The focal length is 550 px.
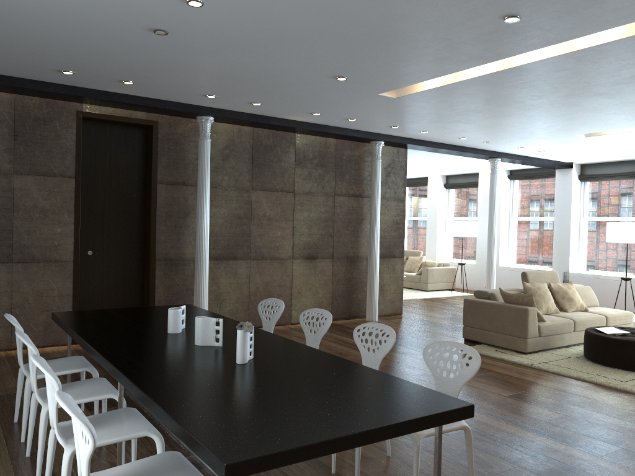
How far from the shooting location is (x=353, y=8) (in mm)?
3765

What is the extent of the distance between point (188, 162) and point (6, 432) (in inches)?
168

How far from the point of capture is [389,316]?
9426 mm

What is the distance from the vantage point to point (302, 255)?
842cm

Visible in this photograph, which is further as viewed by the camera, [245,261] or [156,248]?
[245,261]

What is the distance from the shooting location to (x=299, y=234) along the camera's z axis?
27.5 ft

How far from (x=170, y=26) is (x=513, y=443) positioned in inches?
157

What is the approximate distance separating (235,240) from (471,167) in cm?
716

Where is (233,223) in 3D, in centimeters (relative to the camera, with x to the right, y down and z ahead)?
(-118, -21, 775)

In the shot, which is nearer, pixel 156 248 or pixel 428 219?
pixel 156 248

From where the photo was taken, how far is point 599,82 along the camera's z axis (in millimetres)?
5410

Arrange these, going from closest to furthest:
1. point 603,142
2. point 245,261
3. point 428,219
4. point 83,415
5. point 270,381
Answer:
point 83,415 < point 270,381 < point 245,261 < point 603,142 < point 428,219

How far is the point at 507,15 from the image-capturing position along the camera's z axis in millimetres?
3803

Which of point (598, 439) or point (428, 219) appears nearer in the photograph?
point (598, 439)

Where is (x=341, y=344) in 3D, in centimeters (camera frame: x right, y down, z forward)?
(31, 136, 706)

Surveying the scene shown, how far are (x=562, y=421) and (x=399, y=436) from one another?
281 centimetres

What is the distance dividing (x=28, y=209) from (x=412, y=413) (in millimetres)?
5558

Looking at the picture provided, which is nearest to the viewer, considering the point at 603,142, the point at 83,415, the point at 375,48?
the point at 83,415

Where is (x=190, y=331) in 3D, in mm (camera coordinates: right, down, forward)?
(-901, 663, 3909)

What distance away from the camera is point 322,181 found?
338 inches

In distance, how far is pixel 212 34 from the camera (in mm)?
4345

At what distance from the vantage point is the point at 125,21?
13.5ft

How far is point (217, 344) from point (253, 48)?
258 cm
